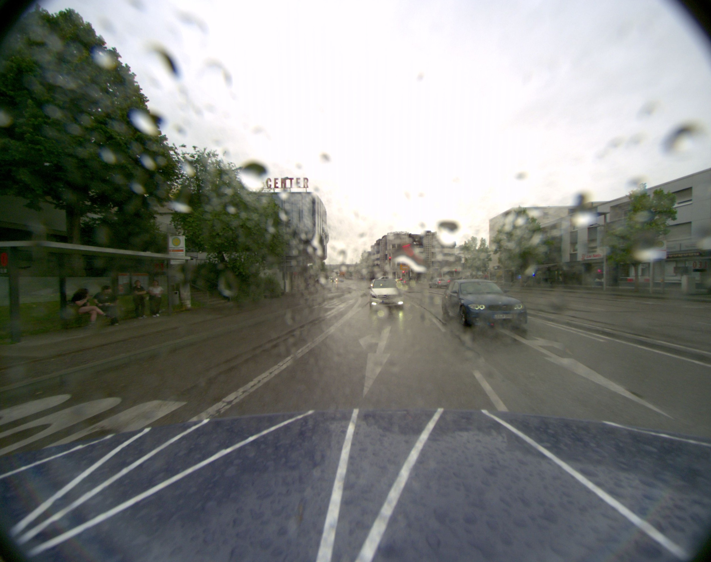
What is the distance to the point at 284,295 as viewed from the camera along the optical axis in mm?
25370

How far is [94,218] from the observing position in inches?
733

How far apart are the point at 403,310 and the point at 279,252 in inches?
382

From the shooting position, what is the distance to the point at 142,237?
17.5 meters

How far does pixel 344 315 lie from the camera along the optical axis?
11.4 metres

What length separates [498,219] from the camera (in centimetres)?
5464

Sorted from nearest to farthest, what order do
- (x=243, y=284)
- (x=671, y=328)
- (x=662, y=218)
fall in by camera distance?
(x=671, y=328) < (x=243, y=284) < (x=662, y=218)

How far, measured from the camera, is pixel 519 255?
109ft

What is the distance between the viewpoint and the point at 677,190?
20.7 m

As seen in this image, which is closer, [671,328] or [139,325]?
[671,328]

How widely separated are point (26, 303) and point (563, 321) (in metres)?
16.5

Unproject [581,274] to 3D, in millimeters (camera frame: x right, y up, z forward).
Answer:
(29563, 1187, 32929)

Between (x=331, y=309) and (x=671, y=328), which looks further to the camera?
(x=331, y=309)

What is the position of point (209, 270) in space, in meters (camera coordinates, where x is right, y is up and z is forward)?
(-9.78, 0.90, 16.59)

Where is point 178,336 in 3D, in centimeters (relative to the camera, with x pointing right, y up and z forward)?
(-520, -155, 730)

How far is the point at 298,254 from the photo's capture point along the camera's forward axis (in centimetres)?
2705

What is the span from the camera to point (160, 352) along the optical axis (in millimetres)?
5681

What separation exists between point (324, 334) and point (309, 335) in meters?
0.47

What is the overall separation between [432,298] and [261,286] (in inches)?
510

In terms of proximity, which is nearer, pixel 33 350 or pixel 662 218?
pixel 33 350

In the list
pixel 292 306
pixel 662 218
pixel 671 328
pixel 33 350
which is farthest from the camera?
pixel 662 218

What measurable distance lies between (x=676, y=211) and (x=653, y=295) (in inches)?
422

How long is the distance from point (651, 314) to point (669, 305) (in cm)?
395
